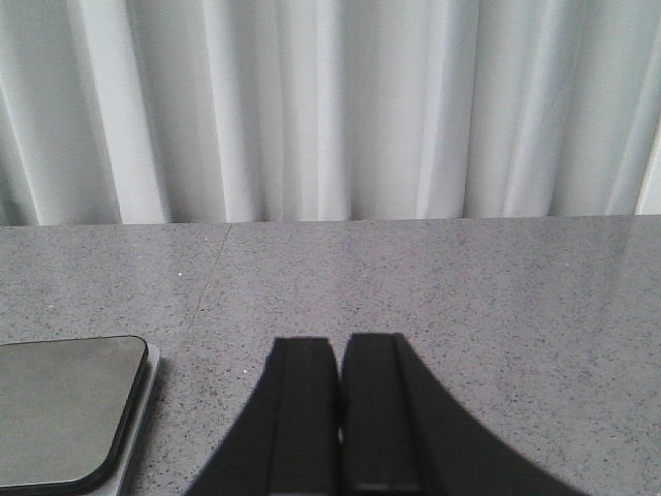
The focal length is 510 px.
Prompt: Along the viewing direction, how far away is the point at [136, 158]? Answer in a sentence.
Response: The depth is 0.687 m.

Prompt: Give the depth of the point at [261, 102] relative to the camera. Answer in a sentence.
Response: It's about 0.675 m away.

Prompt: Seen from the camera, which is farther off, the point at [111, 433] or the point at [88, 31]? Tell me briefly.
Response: the point at [88, 31]

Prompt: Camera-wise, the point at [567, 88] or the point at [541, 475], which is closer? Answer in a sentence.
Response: The point at [541, 475] is nearer the lens.

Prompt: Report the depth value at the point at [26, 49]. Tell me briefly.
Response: Depth: 0.633 m.

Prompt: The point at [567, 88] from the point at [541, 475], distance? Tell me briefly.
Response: ~0.692 m

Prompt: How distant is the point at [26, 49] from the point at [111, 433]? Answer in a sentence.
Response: I get 0.516 m.

